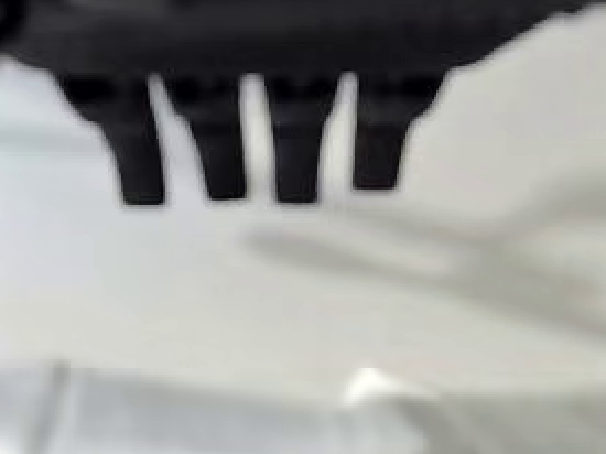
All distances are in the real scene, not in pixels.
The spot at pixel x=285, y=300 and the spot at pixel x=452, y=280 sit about 5.6 inches from each other.
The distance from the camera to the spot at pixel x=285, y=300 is 21.7 inches.
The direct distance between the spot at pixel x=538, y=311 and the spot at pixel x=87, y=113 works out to 21.8 inches.
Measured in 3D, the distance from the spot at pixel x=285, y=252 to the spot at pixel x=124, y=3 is 18.4 inches.
